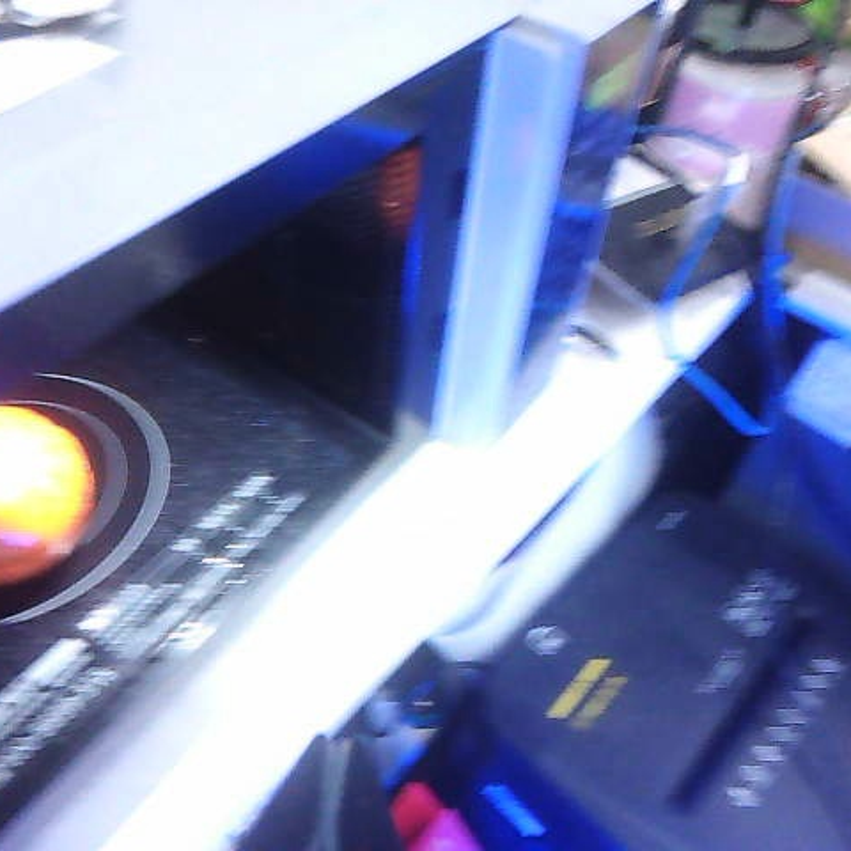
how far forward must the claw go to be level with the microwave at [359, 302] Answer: 31 cm
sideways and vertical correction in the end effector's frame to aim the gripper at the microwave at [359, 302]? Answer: left 2 cm and down 6 cm
